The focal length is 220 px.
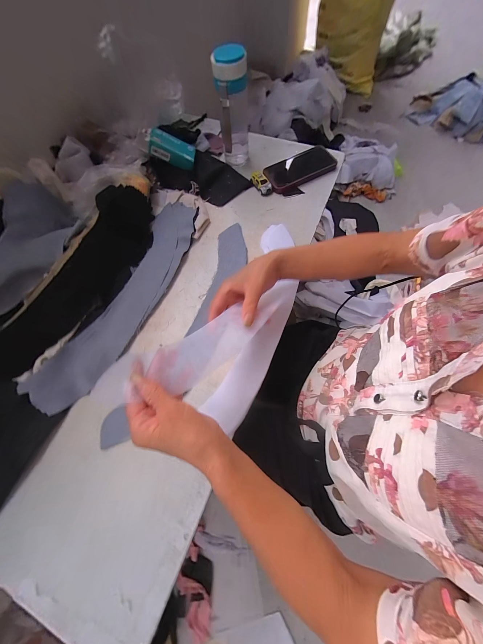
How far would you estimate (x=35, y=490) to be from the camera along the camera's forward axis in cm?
33.7

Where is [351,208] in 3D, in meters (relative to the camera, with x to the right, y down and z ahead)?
(0.455, -0.470, 0.904)

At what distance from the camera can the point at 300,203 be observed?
50.2cm

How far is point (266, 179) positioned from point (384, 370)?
0.476 m

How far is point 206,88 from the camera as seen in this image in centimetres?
52.6

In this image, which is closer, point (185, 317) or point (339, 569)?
point (339, 569)

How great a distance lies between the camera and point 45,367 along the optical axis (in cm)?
37.5

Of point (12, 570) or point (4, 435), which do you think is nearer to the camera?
point (12, 570)

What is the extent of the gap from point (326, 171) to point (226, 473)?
0.625m

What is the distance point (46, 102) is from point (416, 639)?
97.3 centimetres

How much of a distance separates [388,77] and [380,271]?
174.9cm

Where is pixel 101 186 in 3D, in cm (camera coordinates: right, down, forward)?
(-29.5, -28.6, 45.9)

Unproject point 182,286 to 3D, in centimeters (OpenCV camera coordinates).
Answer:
(-12.0, -7.2, 44.2)

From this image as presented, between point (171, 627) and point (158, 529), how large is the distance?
561 mm

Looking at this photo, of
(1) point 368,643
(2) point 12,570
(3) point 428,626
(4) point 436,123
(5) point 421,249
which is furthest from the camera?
(4) point 436,123

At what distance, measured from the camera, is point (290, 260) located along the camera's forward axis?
1.074ft

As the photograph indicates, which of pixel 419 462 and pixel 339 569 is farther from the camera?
pixel 339 569

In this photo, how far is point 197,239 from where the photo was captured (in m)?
0.477

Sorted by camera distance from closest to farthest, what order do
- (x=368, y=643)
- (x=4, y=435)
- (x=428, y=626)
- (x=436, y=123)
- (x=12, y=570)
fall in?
(x=428, y=626) < (x=368, y=643) < (x=12, y=570) < (x=4, y=435) < (x=436, y=123)

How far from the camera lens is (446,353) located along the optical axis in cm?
18.3

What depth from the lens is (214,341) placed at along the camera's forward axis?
286mm

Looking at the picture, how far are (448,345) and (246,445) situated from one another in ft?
1.227

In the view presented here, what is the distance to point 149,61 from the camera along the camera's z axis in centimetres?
48.8
